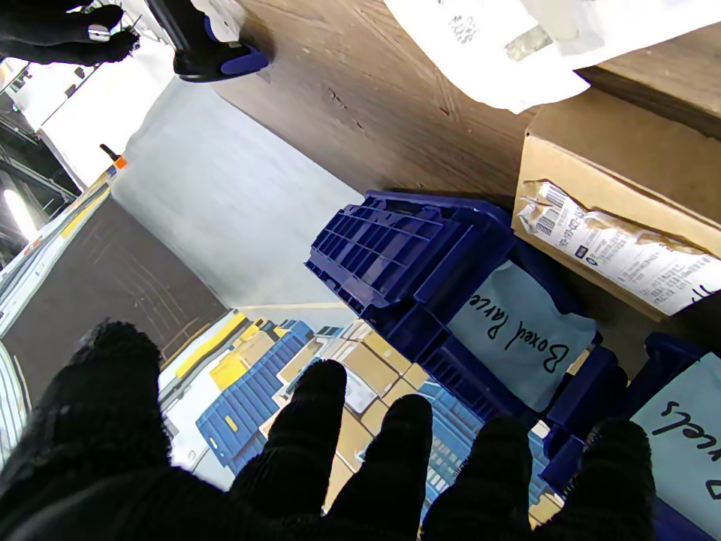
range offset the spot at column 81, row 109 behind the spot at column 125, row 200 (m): 2.965
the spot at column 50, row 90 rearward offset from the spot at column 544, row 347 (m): 3.794
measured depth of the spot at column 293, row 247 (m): 0.779
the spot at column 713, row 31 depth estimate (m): 0.127
